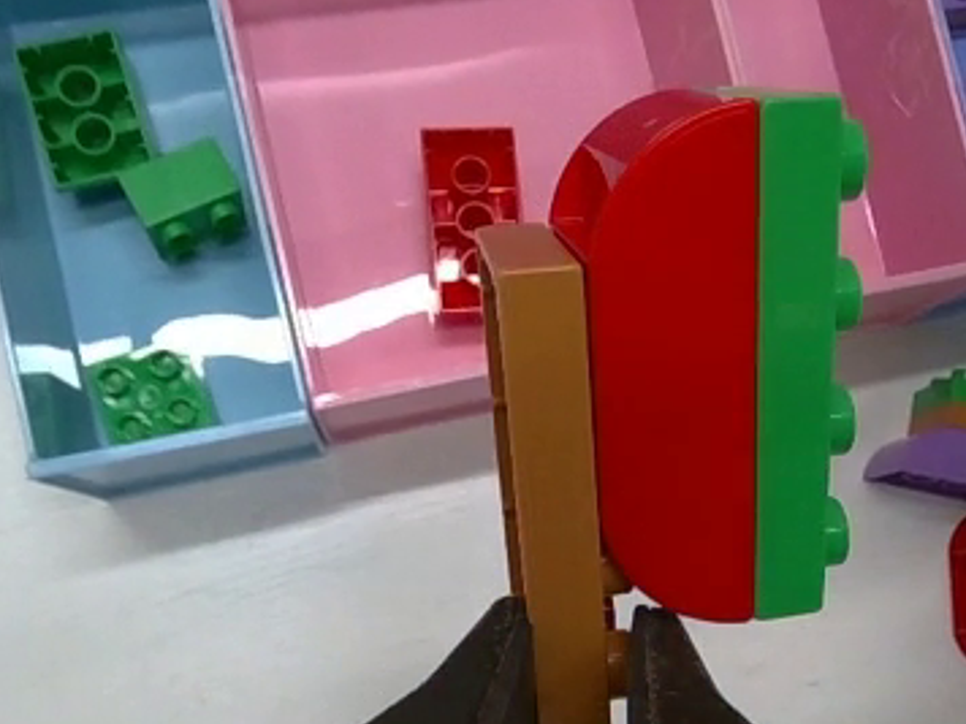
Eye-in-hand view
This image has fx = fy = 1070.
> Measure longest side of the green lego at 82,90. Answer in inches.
1.8 in
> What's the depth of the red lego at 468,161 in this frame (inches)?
14.2 in
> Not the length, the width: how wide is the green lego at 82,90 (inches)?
1.3 in
